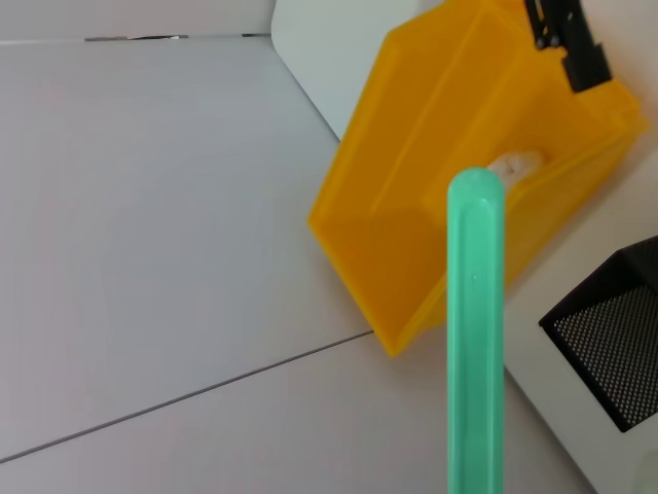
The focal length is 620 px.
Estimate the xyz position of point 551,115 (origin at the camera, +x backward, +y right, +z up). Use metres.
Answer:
(-0.441, 0.161, 0.093)

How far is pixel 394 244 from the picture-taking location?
0.528 metres

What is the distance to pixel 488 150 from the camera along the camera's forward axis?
49.4cm

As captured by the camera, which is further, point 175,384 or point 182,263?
point 182,263

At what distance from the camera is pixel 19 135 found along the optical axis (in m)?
0.551

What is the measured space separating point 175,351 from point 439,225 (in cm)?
25.0

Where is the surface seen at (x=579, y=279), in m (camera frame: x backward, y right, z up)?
(-0.454, 0.185, -0.022)

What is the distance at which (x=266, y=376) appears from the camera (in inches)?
18.56

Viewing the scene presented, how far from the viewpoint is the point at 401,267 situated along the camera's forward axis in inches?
20.22

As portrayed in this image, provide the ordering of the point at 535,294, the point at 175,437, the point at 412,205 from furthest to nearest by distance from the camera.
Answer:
1. the point at 412,205
2. the point at 535,294
3. the point at 175,437

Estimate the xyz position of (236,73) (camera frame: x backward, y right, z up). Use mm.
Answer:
(-698, -94, 195)

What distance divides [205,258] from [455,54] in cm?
25.4

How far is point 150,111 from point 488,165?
1.085 ft

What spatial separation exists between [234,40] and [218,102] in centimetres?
12.2

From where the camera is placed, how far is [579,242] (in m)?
0.447

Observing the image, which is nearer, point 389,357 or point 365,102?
point 365,102

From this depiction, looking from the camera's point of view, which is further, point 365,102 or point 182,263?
point 182,263

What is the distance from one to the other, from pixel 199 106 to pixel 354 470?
0.393 meters

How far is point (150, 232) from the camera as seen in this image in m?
0.525

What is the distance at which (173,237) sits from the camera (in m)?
0.529

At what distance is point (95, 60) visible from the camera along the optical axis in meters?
0.643

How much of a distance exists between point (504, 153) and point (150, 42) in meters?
0.416

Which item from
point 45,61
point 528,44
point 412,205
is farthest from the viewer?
point 45,61
